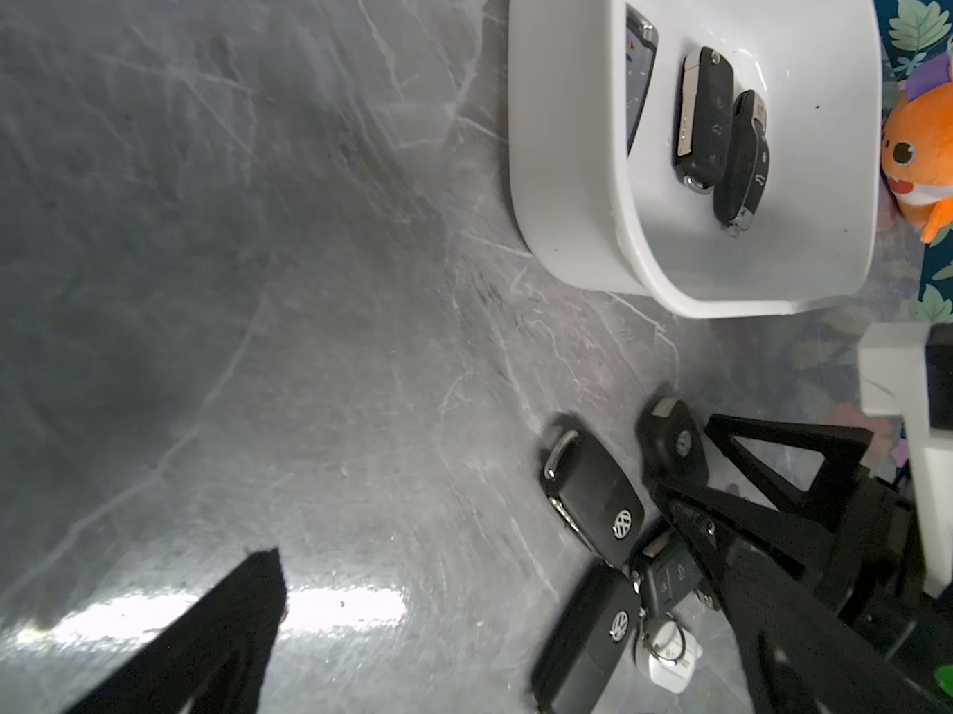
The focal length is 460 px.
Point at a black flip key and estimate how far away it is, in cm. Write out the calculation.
Location: (585, 483)
Edges: (566, 521), (624, 472)
Size in the image = √((624 - 566)² + (521 - 472)²) = 76 px
True size ≈ 3.4 cm
Depth = focal length · true size / size in the image = 460 · 3.4 / 76 = 20.6 cm
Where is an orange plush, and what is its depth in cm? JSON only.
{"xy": [949, 133], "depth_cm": 41.7}
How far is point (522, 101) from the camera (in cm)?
16.9
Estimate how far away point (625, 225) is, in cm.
13.1
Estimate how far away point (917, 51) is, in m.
0.52
